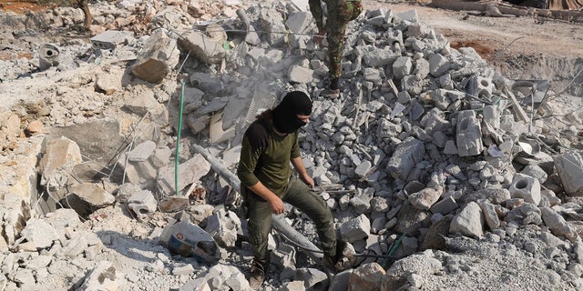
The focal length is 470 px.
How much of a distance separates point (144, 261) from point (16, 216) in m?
1.29

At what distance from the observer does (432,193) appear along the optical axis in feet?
15.4

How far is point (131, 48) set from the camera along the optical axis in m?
7.46

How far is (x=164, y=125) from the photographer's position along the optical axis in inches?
259

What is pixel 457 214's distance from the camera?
4.20m

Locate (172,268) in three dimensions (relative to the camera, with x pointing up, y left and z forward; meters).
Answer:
(-1.13, 1.09, 4.29)

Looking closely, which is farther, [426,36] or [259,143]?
[426,36]

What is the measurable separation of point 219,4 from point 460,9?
21.8 feet

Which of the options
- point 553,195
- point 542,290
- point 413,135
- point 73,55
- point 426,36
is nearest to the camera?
point 542,290

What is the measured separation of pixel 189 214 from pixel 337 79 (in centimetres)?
244

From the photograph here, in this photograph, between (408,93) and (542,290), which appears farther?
(408,93)

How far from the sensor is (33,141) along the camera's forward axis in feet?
18.4

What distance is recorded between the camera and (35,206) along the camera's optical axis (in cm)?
513

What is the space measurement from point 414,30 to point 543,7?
313 inches

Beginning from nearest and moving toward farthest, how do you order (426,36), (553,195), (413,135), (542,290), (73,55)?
(542,290), (553,195), (413,135), (426,36), (73,55)

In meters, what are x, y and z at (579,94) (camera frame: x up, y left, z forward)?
(0.84, -4.71, 7.68)

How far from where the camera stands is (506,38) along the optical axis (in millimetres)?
9852

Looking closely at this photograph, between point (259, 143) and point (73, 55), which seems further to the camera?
point (73, 55)

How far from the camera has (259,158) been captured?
3615mm

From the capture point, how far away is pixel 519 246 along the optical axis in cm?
379

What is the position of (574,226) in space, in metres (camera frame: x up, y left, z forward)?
(-0.68, -2.37, 3.93)

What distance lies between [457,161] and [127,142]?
13.7 ft

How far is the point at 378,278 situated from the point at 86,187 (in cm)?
346
